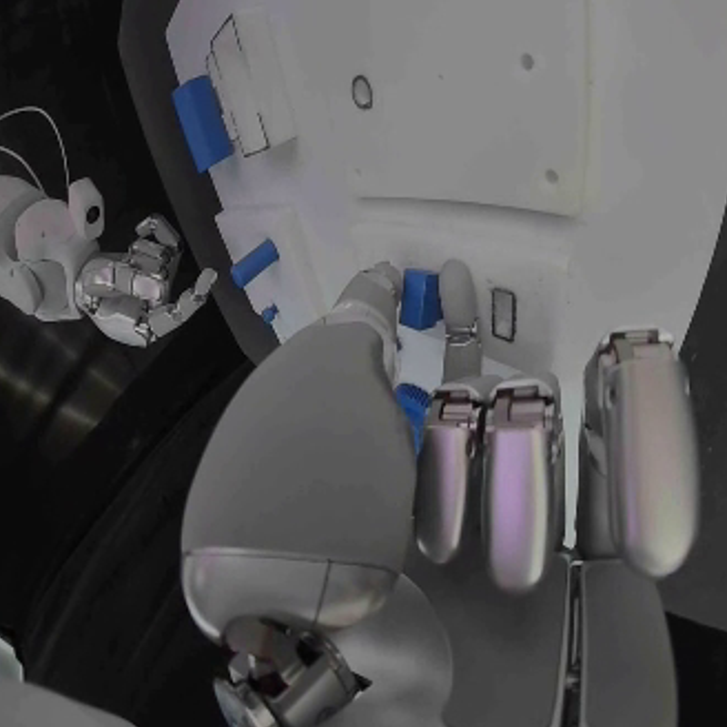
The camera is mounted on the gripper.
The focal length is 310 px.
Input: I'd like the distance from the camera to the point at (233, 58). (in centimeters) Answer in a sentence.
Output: From the viewpoint of this photo, the point at (233, 58) is 14.2 cm away.
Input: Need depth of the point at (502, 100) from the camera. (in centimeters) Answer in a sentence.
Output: In this image, the depth of the point at (502, 100) is roughly 7.4 cm.
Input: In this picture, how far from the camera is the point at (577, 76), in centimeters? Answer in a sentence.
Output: In camera coordinates, the point at (577, 76) has a depth of 5.5 cm.
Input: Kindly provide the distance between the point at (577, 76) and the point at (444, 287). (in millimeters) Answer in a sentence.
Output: The vector from the point at (577, 76) to the point at (444, 287) has a length of 85 mm.
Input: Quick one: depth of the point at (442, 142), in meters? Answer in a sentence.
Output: The point at (442, 142) lies at roughly 0.097 m from the camera.
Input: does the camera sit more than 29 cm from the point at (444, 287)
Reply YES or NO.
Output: NO.
